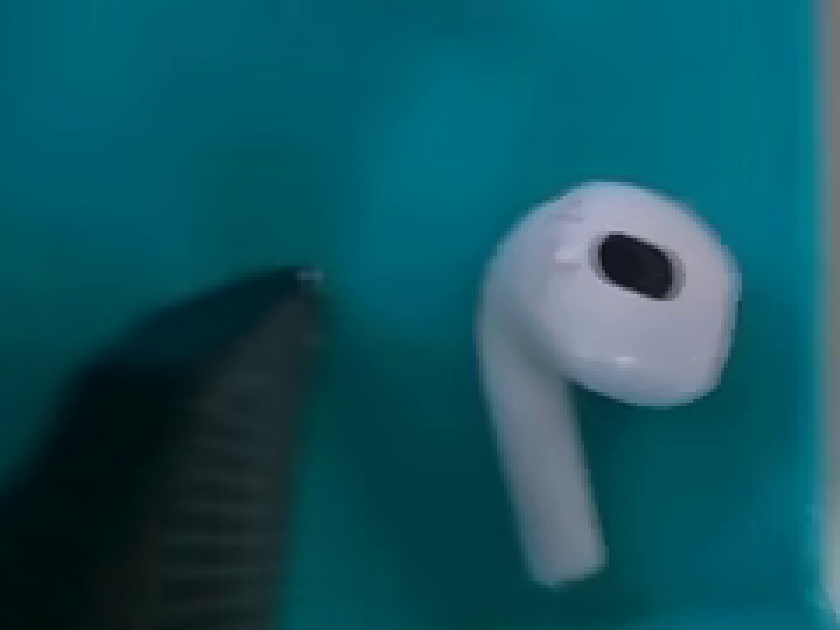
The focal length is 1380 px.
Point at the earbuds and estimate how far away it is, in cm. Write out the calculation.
Pixel: (600, 313)
Opposite edges: (504, 478), (678, 203)
Span in pixels = √((678 − 504)² + (478 − 203)²) = 325 px
Actual span ≈ 2.7 cm
Depth = focal length × actual span / span in pixels = 1380 × 2.7 / 325 = 11.5 cm
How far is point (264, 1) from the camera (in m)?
0.107
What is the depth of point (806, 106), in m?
0.114
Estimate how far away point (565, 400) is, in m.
0.113
